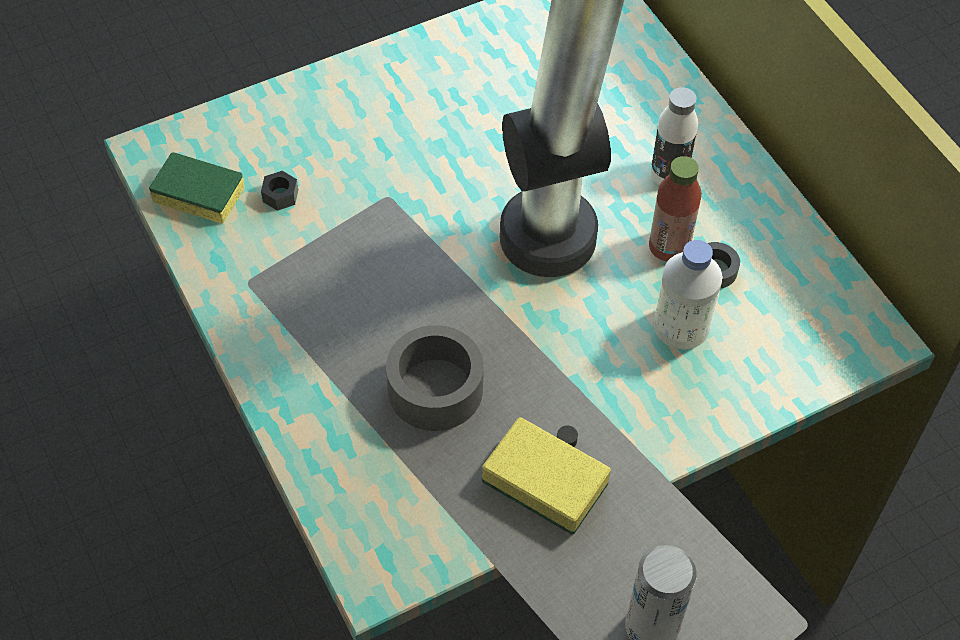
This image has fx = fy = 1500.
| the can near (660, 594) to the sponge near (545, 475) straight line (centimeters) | 22 |
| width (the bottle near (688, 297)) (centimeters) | 6 |
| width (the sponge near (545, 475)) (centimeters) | 8 |
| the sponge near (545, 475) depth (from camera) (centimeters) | 152 |
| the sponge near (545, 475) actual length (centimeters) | 12 |
